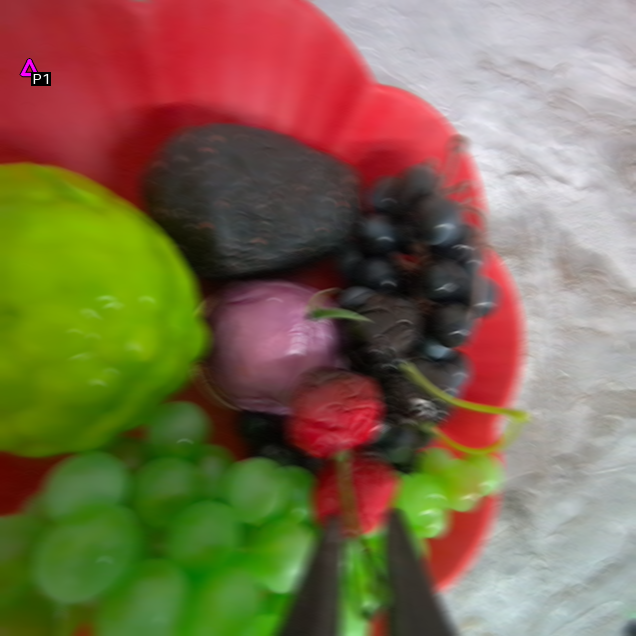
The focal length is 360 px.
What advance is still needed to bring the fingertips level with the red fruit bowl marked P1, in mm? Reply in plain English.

64 mm along the approach axis.

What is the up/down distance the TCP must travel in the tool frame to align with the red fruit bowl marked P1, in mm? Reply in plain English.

Jog 105 mm up.

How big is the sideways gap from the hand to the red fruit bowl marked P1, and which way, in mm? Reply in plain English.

Probably 95 mm left.

